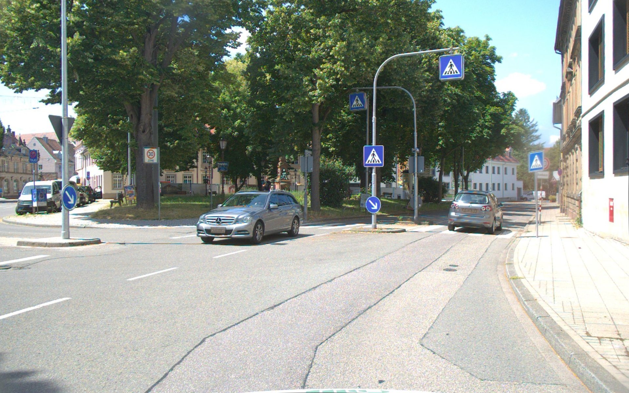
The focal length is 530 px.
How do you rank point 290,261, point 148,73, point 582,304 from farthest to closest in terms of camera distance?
point 148,73, point 290,261, point 582,304

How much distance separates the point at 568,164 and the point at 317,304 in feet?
102

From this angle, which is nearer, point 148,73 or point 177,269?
point 177,269

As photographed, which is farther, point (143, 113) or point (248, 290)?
point (143, 113)

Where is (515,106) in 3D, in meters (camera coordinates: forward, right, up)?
(52.98, 19.65, 8.33)

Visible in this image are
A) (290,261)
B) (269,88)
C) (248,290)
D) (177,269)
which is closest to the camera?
(248,290)

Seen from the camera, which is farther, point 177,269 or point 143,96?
point 143,96

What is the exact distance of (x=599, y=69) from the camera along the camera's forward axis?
792 inches

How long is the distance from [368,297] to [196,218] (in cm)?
1699

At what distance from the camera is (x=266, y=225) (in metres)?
15.1

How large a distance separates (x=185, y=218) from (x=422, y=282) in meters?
16.3

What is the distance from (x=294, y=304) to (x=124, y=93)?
20.4m

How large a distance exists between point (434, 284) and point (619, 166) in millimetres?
10520

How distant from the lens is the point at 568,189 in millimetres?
33970

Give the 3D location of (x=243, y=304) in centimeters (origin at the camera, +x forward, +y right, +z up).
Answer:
(701, -101, -140)

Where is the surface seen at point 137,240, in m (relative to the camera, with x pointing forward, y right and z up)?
(14.75, -5.07, -1.26)

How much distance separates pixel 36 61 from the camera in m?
21.4

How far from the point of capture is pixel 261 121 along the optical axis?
31414mm

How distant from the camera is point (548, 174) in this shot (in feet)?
78.4

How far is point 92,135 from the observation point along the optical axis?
35.0 m

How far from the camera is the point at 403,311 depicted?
6819 mm

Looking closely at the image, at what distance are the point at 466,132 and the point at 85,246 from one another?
40.4 meters

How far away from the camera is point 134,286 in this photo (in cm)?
807
